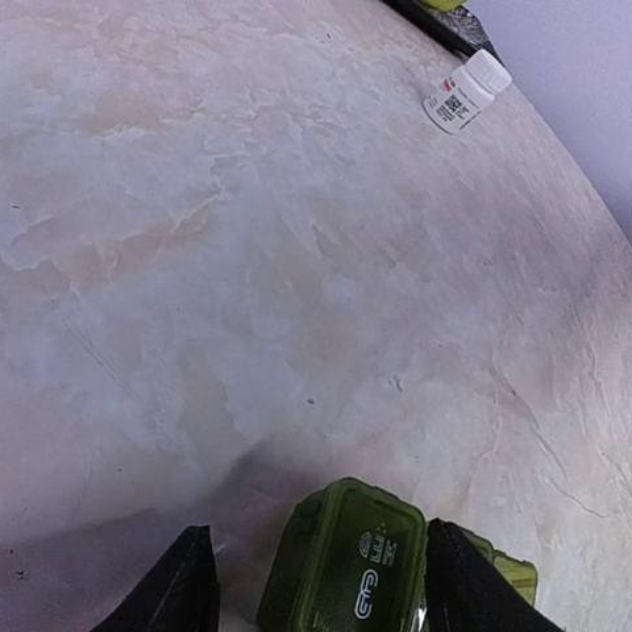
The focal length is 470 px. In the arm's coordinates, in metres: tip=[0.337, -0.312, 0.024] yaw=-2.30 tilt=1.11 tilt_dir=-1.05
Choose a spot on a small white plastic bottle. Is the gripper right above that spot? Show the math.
Small white plastic bottle: pixel (466, 92)
Spot straight below the gripper: (320, 546)
Error right in the image ≈ 0.108 m
Error up in the image ≈ 0.255 m
Image right, in the arm's axes = (cos(yaw), sin(yaw)) = (cos(-2.30), sin(-2.30)) = (-0.666, -0.746)
Image up, in the arm's axes = (-sin(yaw), cos(yaw)) = (0.746, -0.666)
Move = error right · image right + error up · image up = 0.108 · (-0.666, -0.746) + 0.255 · (0.746, -0.666) = (0.118, -0.250) m
Goal = tip + move = (0.337, -0.312) + (0.118, -0.250) = (0.455, -0.562) m
Distance to move = √(0.118² + (-0.250)²) = 0.276 m
Lined up (within 0.02 m)? 0.276 ≥ 0.02, so no
